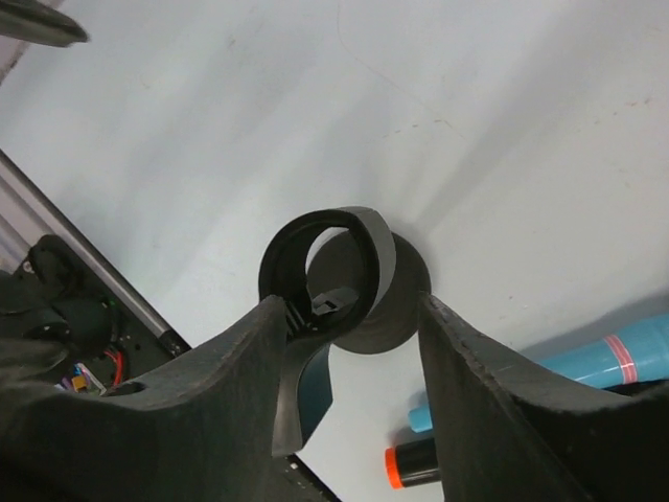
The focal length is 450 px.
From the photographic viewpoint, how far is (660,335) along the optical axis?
31.5cm

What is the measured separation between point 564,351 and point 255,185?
0.305 m

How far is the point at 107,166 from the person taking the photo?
0.449m

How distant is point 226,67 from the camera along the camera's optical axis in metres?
0.423

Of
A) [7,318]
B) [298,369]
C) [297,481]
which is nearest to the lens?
[298,369]

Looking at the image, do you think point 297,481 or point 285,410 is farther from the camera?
point 297,481

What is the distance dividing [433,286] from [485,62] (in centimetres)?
19.6

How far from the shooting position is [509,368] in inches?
3.28

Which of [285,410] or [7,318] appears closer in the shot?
[285,410]

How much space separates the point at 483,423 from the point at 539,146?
34.7cm

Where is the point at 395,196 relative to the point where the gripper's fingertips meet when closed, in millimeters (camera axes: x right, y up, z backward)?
(48, 66, -242)

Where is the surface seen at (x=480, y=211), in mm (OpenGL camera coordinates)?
(124, 33, -377)

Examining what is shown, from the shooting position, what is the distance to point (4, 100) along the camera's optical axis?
47.2cm

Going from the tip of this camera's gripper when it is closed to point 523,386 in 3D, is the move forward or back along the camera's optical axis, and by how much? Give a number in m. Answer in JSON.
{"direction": "back", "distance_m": 0.077}

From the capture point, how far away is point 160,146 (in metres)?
0.437

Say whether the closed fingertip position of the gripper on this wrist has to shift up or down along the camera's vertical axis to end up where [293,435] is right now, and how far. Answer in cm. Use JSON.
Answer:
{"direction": "down", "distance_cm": 5.3}

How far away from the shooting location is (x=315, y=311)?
17.4 centimetres

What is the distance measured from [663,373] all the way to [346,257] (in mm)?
257

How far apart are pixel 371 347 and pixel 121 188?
0.286m

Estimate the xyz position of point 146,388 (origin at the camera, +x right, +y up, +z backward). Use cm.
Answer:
(-3.0, -2.2, -7.3)

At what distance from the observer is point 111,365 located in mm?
438

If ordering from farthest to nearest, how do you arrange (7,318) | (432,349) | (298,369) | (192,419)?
(7,318), (298,369), (432,349), (192,419)

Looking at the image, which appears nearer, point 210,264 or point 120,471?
point 120,471

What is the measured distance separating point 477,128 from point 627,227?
0.147 metres

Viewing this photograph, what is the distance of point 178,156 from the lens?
1.422 feet

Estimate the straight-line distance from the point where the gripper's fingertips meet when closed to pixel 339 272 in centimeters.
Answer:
24.5

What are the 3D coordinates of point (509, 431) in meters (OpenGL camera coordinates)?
(0.025, -0.025, -0.062)
